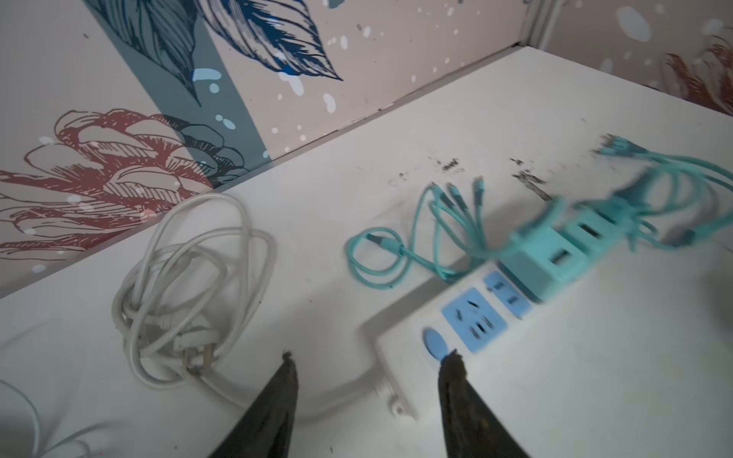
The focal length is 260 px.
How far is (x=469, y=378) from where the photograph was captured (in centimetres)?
19.2

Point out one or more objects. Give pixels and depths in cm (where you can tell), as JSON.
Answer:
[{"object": "white power strip", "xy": [404, 353], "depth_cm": 18.0}, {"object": "coiled white cord", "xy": [189, 278]}]

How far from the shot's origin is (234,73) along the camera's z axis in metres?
0.305

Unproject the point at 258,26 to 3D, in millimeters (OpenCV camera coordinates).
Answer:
(-121, -210, 293)

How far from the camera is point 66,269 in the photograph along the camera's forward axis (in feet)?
0.912

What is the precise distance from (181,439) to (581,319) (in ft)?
1.026

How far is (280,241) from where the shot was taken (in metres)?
0.275

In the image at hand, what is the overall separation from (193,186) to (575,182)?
47.2 cm

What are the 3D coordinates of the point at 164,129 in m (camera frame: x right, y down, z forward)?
(-0.233, -0.102, 0.299)

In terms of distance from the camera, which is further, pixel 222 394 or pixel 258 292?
pixel 258 292

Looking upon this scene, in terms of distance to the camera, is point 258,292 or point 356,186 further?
point 356,186

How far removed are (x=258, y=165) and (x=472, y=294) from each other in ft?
1.084

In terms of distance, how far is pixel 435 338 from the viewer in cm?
18.2

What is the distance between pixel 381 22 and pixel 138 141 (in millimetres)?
342

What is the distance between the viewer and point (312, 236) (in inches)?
10.85

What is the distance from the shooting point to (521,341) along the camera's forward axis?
202 mm

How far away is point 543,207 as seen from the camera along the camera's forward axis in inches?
10.68

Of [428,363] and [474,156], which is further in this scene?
[474,156]
